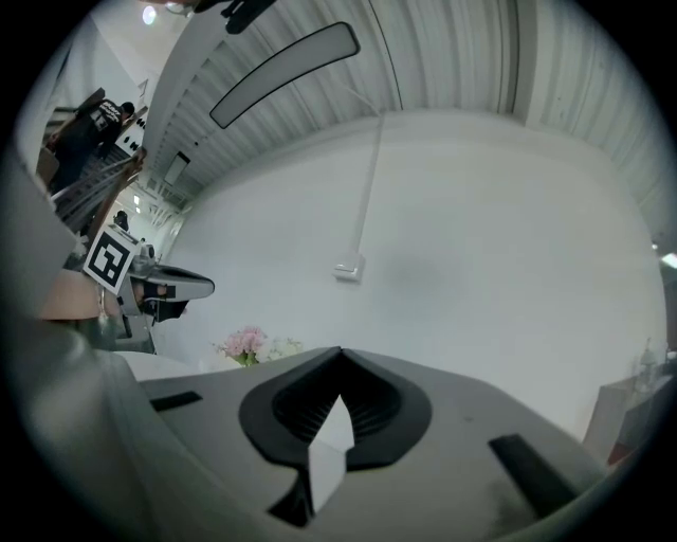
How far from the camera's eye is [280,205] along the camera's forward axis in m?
0.865

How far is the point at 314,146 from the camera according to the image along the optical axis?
1.040 metres

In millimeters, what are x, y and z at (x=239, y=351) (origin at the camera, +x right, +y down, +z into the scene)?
(-246, 210, 332)

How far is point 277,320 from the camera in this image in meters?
0.583

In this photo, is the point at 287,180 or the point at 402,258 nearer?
the point at 402,258

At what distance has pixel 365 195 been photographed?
646 millimetres

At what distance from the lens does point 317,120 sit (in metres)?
1.119

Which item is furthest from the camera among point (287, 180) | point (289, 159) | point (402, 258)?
point (289, 159)

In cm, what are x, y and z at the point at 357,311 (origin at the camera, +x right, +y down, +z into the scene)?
(5.7, 13.8, 48.4)

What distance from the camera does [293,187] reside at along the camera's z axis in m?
0.890

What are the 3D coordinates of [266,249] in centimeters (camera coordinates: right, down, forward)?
(-37.0, -9.4, 76.7)

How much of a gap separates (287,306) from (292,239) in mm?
306

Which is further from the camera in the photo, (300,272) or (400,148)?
(400,148)

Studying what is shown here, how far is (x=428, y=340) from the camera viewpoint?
1.240 feet

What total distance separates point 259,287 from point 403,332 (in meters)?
0.618

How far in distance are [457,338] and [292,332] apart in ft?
1.719

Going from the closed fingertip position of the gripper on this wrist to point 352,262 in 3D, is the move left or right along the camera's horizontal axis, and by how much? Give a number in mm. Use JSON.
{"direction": "right", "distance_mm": 52}

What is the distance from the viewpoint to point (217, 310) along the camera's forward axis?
0.765 m

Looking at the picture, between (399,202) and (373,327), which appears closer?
(373,327)

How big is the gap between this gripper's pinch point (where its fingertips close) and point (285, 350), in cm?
39.4

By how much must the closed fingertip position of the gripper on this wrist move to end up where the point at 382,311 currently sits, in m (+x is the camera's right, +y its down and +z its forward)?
(0.137, 0.078, 0.348)

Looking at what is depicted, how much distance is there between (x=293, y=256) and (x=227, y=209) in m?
1.099

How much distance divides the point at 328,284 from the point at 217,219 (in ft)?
4.596

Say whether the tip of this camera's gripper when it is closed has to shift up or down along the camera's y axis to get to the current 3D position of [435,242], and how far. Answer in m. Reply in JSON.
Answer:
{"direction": "up", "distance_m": 0.133}

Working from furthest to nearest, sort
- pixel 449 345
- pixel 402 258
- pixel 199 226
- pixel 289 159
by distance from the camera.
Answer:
pixel 199 226
pixel 289 159
pixel 402 258
pixel 449 345

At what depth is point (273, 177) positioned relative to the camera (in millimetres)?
1081

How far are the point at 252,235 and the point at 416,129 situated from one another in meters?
1.169
